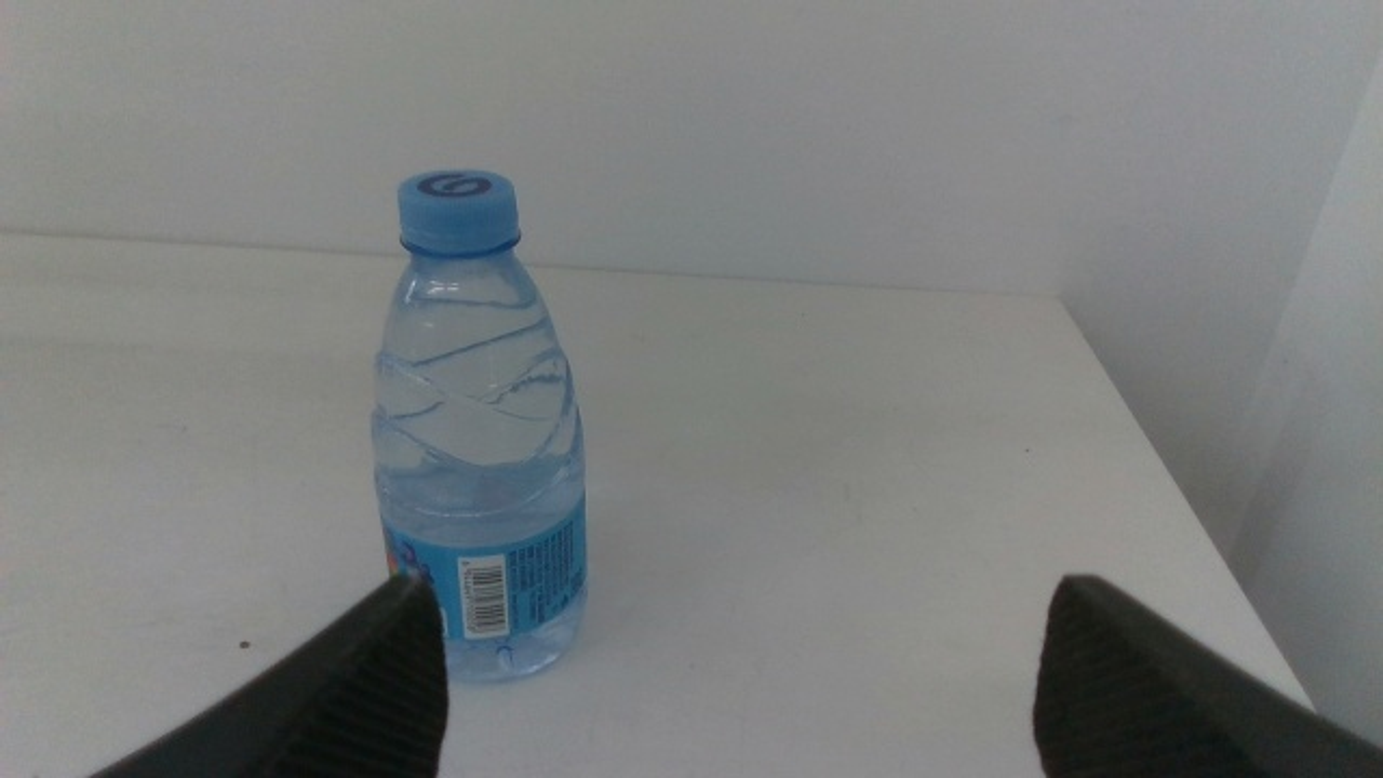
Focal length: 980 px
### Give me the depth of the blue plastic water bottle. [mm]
Approximately 288 mm.

